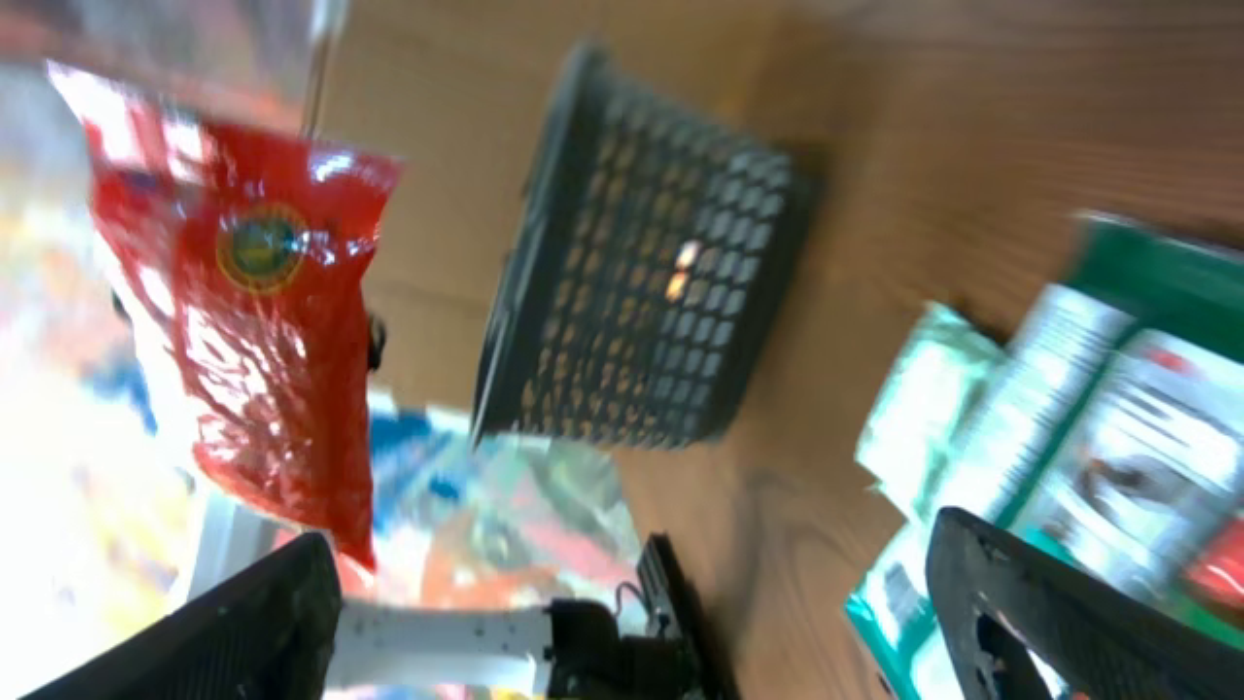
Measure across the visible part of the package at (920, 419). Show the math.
True span ≈ 13.0 cm
Opposite edges: (887, 497), (964, 318)
Span in the image = √((964 − 887)² + (497 − 318)²) = 195 px
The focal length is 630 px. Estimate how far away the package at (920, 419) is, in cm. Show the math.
Depth = focal length × true span / span in the image = 630 × 13.0 / 195 = 42.0 cm
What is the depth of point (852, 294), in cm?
56.0
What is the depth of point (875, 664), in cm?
42.8
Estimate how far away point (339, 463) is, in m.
0.22
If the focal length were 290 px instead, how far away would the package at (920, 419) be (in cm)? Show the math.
Depth = focal length × true span / span in the image = 290 × 13.0 / 195 = 19.3 cm
